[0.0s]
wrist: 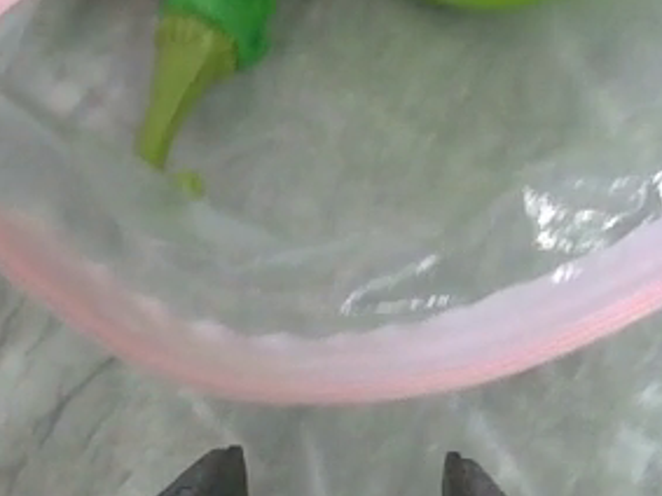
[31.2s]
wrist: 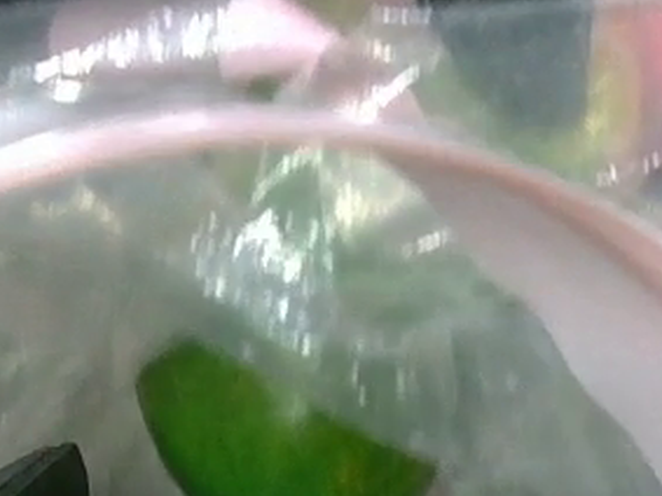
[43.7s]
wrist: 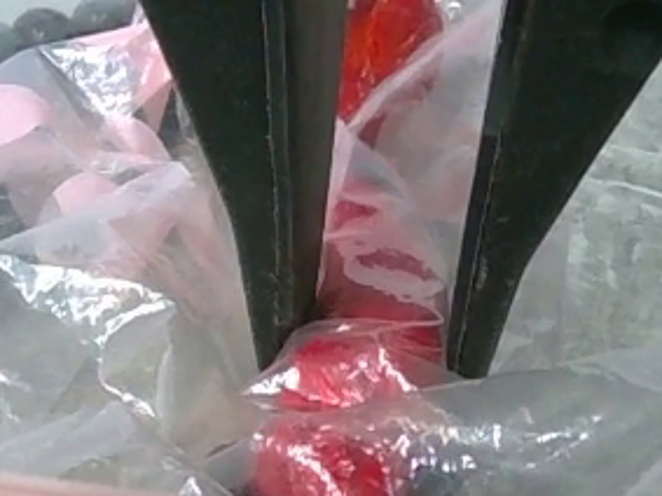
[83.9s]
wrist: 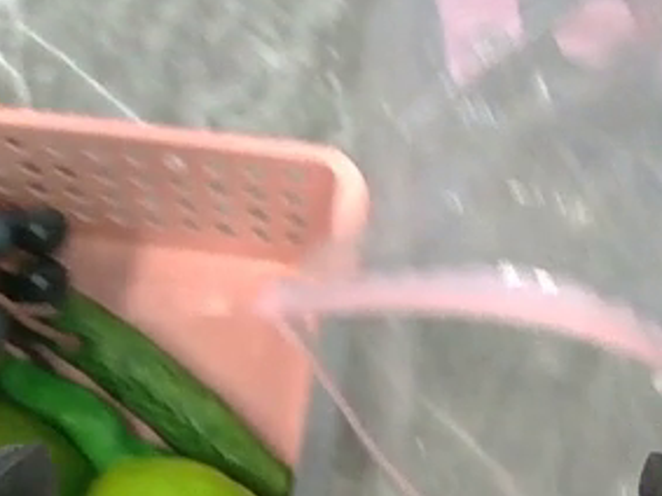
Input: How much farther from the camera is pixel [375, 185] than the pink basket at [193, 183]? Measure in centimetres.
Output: 6.1 centimeters.
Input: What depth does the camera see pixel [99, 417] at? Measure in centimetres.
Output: 39.5 centimeters.
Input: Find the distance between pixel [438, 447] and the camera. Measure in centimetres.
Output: 40.9 centimeters.
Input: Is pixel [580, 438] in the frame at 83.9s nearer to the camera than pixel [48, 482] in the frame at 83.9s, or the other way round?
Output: Pixel [48, 482] in the frame at 83.9s.
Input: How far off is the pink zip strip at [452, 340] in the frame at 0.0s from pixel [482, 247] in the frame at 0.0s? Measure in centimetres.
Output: 9.0 centimeters.
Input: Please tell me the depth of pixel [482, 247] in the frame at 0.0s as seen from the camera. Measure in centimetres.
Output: 25.4 centimeters.
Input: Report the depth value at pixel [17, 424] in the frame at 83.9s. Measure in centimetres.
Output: 37.2 centimeters.
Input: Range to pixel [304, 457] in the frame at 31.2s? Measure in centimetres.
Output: 13.6 centimeters.
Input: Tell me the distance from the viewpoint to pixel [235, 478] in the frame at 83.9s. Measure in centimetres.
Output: 38.2 centimeters.
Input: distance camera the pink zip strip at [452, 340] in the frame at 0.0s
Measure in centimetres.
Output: 16.7 centimeters.
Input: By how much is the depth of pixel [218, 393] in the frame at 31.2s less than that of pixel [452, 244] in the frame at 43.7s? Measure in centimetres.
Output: 3.8 centimeters.
